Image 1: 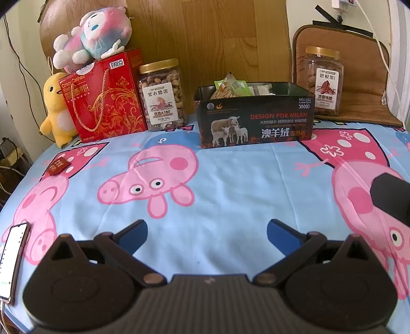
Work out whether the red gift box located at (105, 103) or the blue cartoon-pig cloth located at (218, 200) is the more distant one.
red gift box
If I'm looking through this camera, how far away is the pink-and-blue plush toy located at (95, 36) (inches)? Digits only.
10.7
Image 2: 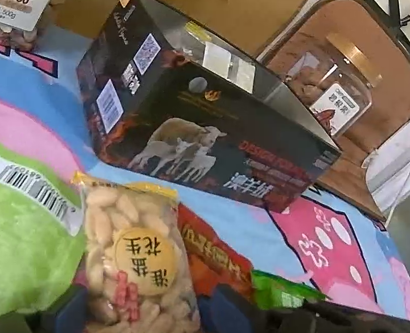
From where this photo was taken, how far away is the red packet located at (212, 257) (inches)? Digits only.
8.2
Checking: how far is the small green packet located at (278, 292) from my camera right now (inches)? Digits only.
8.3
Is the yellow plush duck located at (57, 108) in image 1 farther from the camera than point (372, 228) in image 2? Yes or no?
no
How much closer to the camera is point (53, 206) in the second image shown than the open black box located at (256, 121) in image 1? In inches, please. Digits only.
4.9
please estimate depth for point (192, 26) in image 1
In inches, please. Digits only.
14.4
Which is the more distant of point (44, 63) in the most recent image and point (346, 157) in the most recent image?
point (346, 157) in the most recent image
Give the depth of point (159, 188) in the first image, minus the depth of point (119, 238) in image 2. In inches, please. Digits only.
3.5
